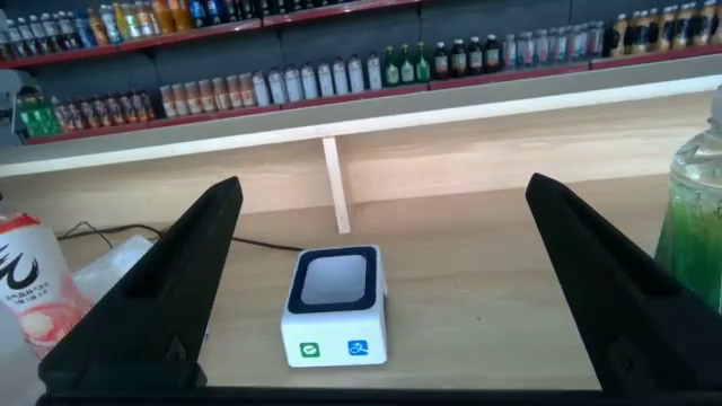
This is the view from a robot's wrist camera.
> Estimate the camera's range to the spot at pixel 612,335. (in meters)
Around 0.082 m.
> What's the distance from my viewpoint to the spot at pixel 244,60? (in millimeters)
Around 1933 mm.
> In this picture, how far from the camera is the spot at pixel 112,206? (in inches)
Around 25.7 in.
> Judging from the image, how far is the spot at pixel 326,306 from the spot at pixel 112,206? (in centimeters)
Around 55.1 cm.
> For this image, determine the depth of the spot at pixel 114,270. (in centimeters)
Around 38.9 cm.
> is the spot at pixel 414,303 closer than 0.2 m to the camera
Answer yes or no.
No.
